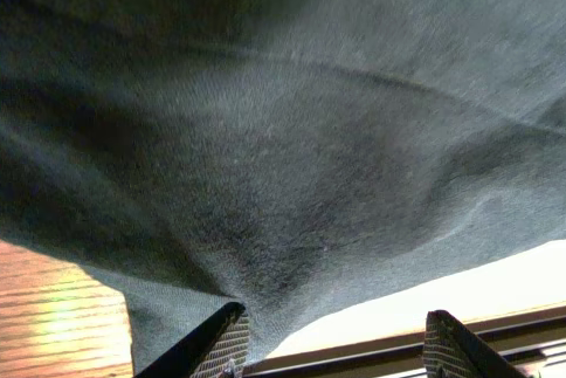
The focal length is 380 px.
Relative to the claw's center line in the wrist camera, how far up or down is the black fabric located at (284, 144), in centimeters? No need to be exact.
Answer:
4 up
Does the end effector need a leftward or rightward shift to align with the black fabric located at (284, 144)?
Answer:
left
How much more forward travel do the fingers need to be level with the black fabric located at (284, 144), in centimeters? No need to be exact. Leave out the unit.
Answer:
2
